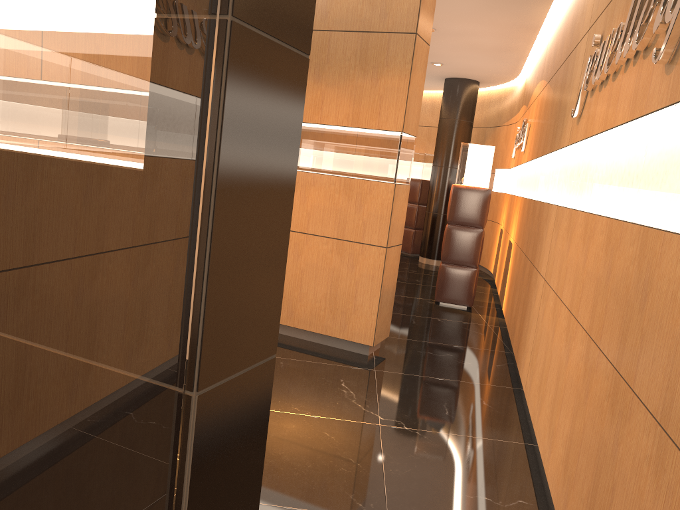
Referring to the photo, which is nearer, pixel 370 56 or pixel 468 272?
pixel 370 56

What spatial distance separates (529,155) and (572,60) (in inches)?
90.6

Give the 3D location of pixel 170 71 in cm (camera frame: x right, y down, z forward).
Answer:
(-33, -35, 114)

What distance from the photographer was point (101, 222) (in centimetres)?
99

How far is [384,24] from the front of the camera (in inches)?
181

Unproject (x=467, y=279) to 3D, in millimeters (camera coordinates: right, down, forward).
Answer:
(1562, 304, 7197)

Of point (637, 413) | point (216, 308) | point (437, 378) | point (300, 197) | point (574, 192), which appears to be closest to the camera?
point (216, 308)

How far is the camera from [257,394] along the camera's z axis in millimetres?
1715

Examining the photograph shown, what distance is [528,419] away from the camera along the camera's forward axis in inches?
157

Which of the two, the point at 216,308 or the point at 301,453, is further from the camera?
the point at 301,453

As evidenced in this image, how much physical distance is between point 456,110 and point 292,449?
8276 millimetres

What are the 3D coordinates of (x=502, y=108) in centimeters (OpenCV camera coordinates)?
(288, -259, 1043)

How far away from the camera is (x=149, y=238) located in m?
1.15

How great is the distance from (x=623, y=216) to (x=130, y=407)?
6.43 ft

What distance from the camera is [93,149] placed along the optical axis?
94 centimetres

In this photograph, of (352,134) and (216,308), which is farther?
(352,134)

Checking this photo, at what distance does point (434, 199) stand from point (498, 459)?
7.58 metres

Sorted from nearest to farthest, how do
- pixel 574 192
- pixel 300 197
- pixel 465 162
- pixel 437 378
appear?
1. pixel 574 192
2. pixel 437 378
3. pixel 300 197
4. pixel 465 162

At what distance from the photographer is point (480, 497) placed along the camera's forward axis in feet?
9.55

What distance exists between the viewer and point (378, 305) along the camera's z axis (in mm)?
4809

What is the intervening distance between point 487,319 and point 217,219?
587 cm

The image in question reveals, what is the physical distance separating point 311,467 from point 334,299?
209 centimetres

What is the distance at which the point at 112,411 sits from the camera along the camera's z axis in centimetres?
112
